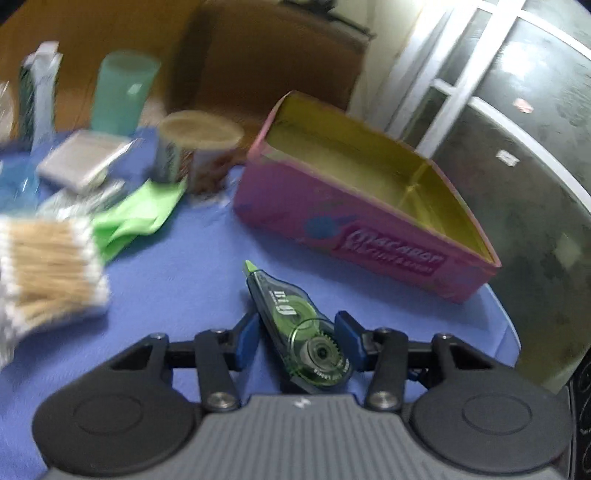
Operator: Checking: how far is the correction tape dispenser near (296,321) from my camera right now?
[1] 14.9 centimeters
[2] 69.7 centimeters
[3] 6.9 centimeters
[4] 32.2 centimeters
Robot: 1
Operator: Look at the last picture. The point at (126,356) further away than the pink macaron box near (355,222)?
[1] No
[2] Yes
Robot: 1
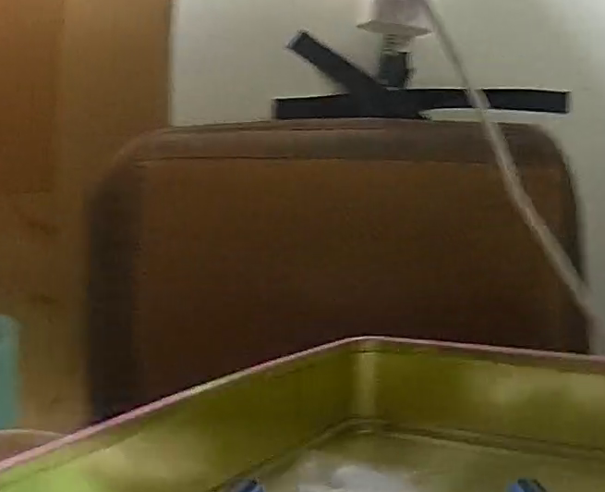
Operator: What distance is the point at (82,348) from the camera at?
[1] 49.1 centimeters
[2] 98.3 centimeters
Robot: 1
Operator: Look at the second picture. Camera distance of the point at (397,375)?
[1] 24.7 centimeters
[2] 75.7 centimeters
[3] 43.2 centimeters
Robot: 3
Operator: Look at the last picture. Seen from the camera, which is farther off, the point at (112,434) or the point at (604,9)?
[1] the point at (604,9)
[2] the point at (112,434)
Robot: 1
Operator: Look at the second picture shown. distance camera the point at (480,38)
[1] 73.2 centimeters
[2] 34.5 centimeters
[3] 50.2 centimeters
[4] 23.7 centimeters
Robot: 3
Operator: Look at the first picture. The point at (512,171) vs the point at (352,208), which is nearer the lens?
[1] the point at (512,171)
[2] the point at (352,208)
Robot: 2
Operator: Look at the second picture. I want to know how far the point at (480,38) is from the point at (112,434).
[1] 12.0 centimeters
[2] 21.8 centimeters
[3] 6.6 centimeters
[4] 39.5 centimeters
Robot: 4
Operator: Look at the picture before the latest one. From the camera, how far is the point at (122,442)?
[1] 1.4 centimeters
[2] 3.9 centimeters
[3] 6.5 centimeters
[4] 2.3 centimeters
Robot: 2
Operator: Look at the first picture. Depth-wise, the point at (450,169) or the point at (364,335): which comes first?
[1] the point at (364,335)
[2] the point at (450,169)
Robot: 1
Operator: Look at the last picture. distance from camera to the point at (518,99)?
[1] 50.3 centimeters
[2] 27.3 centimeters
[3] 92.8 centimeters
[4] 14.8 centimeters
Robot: 1
